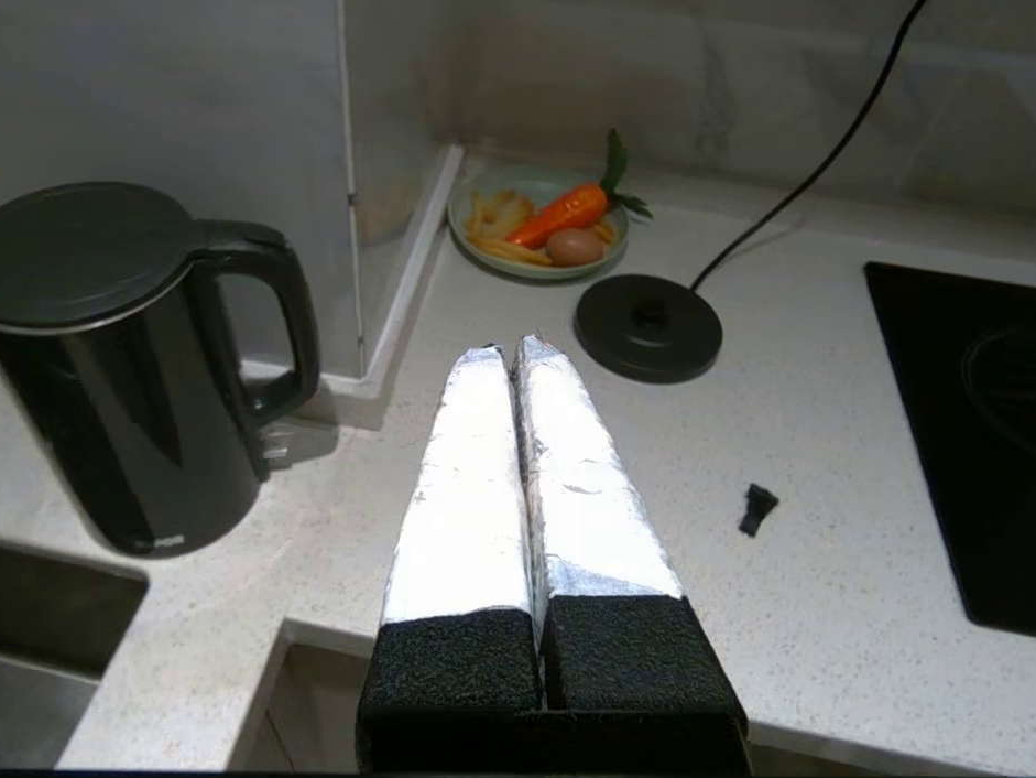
Input: i wonder if the kettle at pixel x=84, y=271 is wider than 0.1 m
Output: Yes
Input: please estimate depth for the cooktop at pixel x=1018, y=359
Tell me briefly.
Output: Its depth is about 0.693 m.
